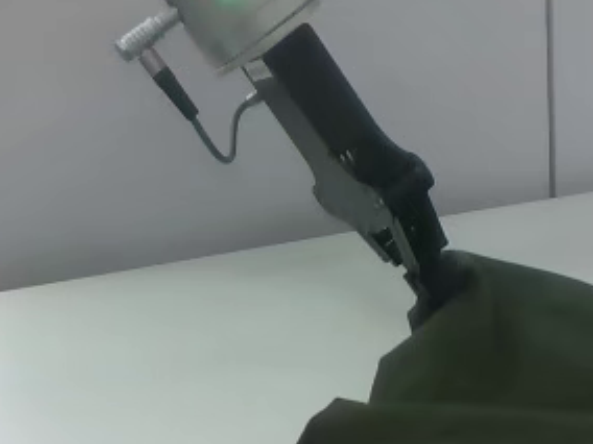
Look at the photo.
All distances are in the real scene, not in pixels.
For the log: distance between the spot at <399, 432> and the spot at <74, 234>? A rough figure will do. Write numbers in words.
thirty-six centimetres
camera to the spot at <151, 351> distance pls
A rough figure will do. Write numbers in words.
sixty-nine centimetres
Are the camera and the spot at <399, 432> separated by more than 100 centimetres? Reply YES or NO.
NO
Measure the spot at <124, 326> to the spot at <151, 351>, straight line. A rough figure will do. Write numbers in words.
five centimetres
